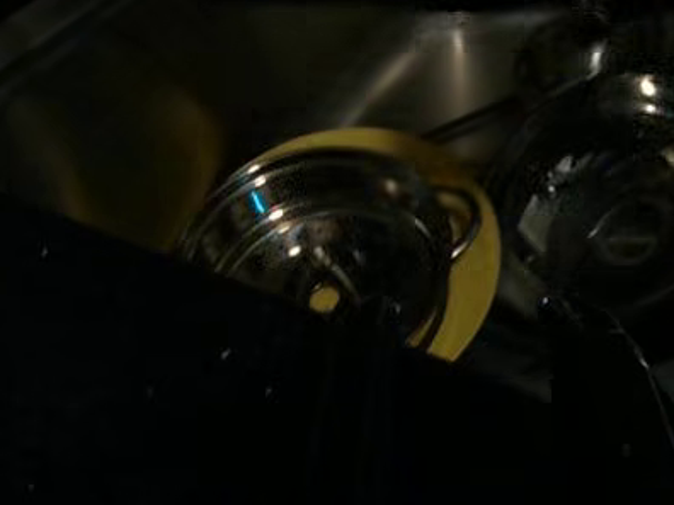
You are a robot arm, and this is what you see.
Q1. Tell me how far into the scene pixel (x=506, y=286) sits, measured from the camera. Report lengths in centimeters. Roughly is fine. Answer in JSON.
A1. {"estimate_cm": 44}

Q2. Checking: how far is the spoon at (x=560, y=48) from my camera right now (centimeters)? Roughly is fine. Answer in JSON.
A2. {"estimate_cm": 51}

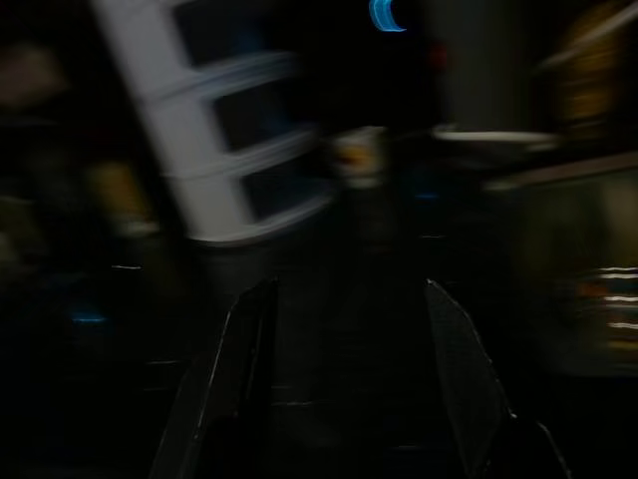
Q3. Tell me how far into the scene pixel (x=230, y=397) sits, measured from the camera. Report lengths in centimeters. Roughly is fine. Answer in JSON.
A3. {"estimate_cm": 7}

Q4. Checking: how far is the blurred rack at (x=208, y=129) from my camera right now (centimeters)? Roughly is fine. Answer in JSON.
A4. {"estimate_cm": 49}

